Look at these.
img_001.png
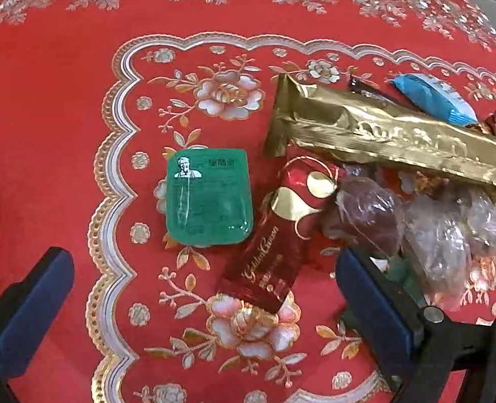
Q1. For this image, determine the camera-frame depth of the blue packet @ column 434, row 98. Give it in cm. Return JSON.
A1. {"result_cm": 20.9}

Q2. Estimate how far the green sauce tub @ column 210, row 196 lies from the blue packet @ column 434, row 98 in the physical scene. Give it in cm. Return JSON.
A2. {"result_cm": 19.5}

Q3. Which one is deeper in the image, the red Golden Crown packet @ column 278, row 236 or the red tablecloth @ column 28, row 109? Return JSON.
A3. {"result": "red tablecloth"}

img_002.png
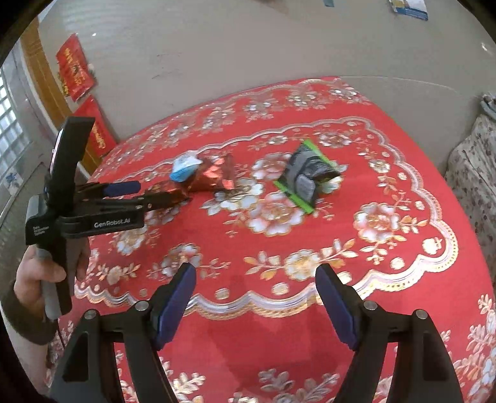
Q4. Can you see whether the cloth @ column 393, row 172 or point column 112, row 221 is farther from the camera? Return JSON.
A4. {"result": "cloth @ column 393, row 172"}

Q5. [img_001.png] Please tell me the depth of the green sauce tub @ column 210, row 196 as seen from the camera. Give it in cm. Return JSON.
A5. {"result_cm": 15.7}

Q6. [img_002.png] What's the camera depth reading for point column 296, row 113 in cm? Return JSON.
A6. {"result_cm": 34.3}

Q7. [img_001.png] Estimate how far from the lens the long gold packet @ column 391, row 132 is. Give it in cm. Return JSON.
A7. {"result_cm": 15.0}

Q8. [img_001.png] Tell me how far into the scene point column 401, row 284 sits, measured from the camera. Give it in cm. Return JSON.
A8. {"result_cm": 16.7}

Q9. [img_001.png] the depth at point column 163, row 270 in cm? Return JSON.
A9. {"result_cm": 15.8}

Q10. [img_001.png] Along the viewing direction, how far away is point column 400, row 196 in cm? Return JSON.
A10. {"result_cm": 20.2}

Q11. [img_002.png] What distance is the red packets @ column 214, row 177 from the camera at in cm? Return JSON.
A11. {"result_cm": 23.0}

